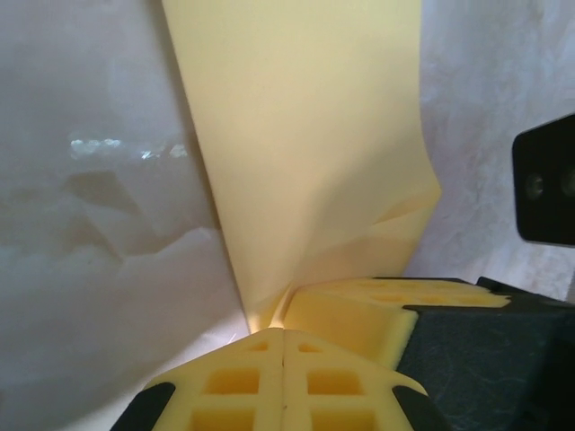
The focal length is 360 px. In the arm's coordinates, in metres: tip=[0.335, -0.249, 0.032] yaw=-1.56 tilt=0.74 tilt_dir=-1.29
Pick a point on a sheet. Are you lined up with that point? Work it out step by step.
Sheet: pixel (306, 135)
Going straight down, the gripper lands at: (247, 320)
Error right in the image: about 0.022 m
Error up in the image: about 0.054 m
Image right, in the arm's axes = (cos(yaw), sin(yaw)) = (cos(-1.56), sin(-1.56)) = (0.011, -1.000)
Image up, in the arm's axes = (-sin(yaw), cos(yaw)) = (1.000, 0.011)
Move = error right * image right + error up * image up = 0.022 * (0.011, -1.000) + 0.054 * (1.000, 0.011) = (0.054, -0.021) m
Target = tip + move = (0.335, -0.249) + (0.054, -0.021) = (0.389, -0.270) m
Distance to move = sqrt(0.054^2 + (-0.021)^2) = 0.058 m
Lined up (within 0.02 m)? 0.058 >= 0.02, so no
